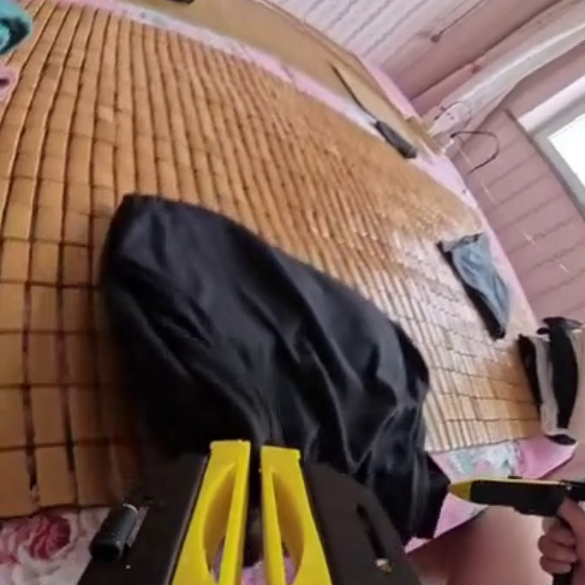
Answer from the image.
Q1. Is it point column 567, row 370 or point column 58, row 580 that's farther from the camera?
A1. Point column 567, row 370

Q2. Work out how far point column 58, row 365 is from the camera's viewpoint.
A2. 22.9 centimeters

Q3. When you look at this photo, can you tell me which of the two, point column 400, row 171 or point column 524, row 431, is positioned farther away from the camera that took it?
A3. Point column 400, row 171

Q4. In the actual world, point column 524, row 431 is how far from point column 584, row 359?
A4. 23.3 centimeters

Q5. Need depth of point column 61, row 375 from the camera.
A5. 22.6 centimeters

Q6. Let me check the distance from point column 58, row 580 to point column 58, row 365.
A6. 13.5 centimeters

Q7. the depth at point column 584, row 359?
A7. 76.4 centimeters

